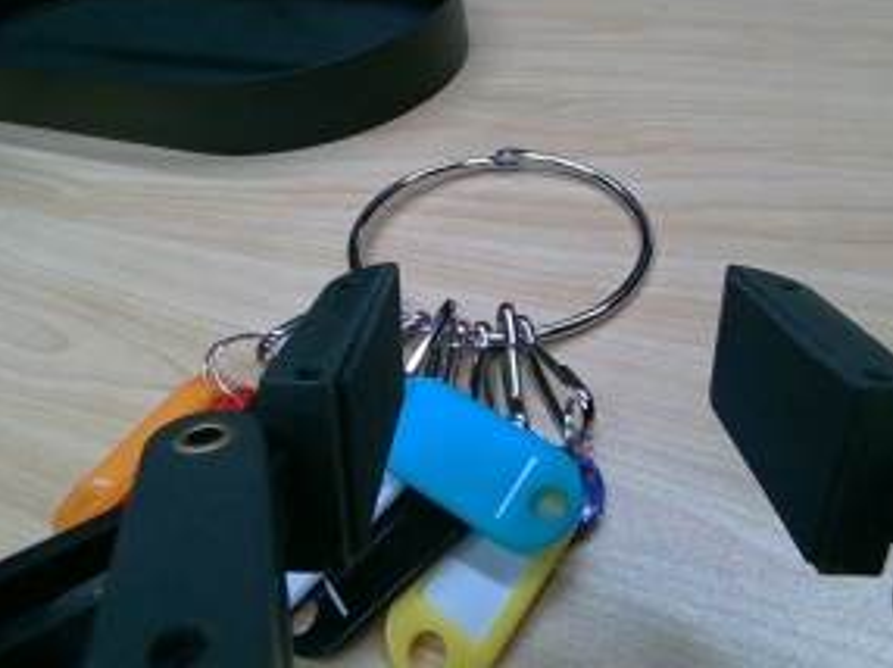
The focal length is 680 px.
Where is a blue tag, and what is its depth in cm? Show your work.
Position in the image: (476, 460)
Opposite edges: (455, 515), (508, 423)
Apparent size = √((508 − 455)² + (515 − 423)²) = 106 px
Real size ≈ 2.0 cm
Depth = focal length × real size / apparent size = 680 × 2.0 / 106 = 12.8 cm
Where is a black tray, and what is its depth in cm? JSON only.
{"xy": [201, 42], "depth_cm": 33.9}
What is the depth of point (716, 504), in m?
0.140
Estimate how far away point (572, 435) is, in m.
0.141
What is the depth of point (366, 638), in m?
0.127
